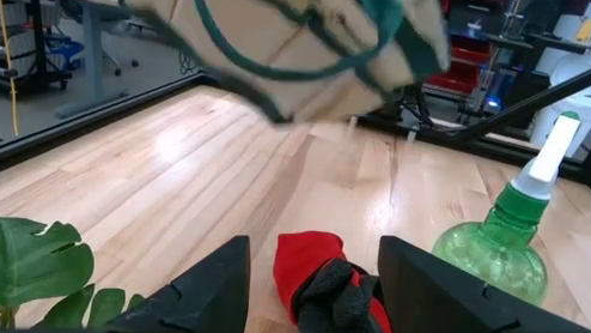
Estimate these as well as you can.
After swapping the green handle strap at pixel (383, 7) with the green spray bottle at pixel (485, 247), is the green spray bottle at pixel (485, 247) on the right or left side of the green handle strap at pixel (383, 7), as seen by the camera? Answer: Left
To crop this photo so the green spray bottle at pixel (485, 247) is cut out but the green handle strap at pixel (383, 7) stays in, which side should be trimmed: left or right? Answer: Right
